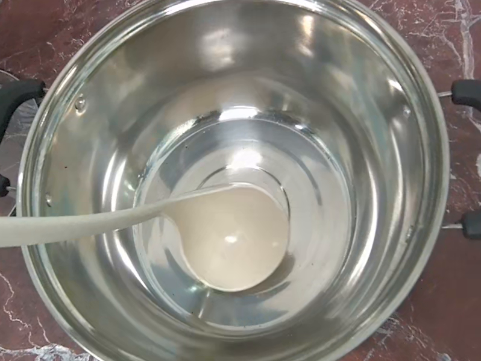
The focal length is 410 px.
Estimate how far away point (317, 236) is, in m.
0.32
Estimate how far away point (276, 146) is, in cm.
34.8
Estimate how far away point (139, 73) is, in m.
0.33
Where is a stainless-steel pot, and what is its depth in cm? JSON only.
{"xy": [257, 81], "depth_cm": 34.0}
